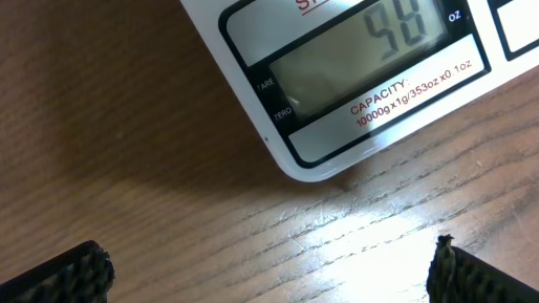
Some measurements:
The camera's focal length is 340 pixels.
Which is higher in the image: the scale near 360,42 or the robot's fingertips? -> the scale near 360,42
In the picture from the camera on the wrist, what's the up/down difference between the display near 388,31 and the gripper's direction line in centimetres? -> up: 5.8
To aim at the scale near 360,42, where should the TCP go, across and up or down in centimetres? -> right: 2.8 and up: 5.5
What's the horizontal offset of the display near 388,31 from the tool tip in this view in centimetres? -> right: 3.6
